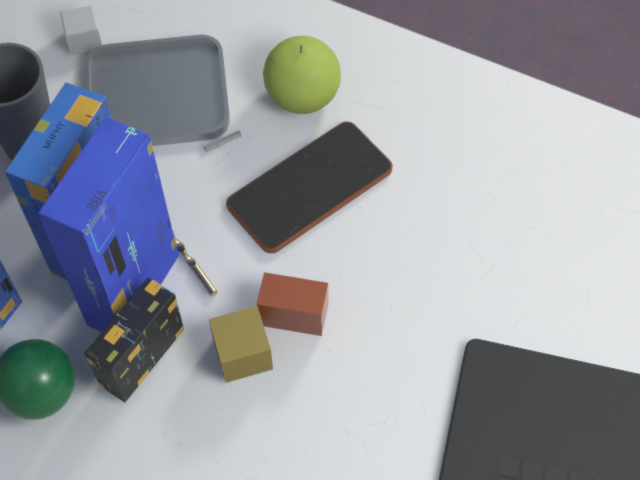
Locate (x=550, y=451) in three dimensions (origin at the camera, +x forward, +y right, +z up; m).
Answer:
(0.932, 0.188, -0.173)

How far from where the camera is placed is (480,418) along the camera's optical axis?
0.946m

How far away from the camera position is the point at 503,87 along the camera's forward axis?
3.699 feet

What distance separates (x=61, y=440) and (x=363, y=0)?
147.4 centimetres

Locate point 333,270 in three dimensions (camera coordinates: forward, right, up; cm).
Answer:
(102.9, 1.2, -2.7)

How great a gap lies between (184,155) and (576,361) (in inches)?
16.19

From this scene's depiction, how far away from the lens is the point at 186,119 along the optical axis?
1.107 meters

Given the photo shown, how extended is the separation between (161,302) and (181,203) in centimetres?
15.5

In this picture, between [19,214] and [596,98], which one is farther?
[596,98]

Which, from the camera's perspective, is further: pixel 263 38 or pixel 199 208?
pixel 263 38

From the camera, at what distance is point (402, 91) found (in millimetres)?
1126

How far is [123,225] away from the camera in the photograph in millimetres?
889

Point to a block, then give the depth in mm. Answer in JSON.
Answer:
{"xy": [293, 303], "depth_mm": 965}

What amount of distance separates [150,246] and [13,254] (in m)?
0.157

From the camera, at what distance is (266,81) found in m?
1.080

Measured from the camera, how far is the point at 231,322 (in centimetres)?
95.7

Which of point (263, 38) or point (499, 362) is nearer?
point (499, 362)

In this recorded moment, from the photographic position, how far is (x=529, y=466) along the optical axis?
36.41 inches
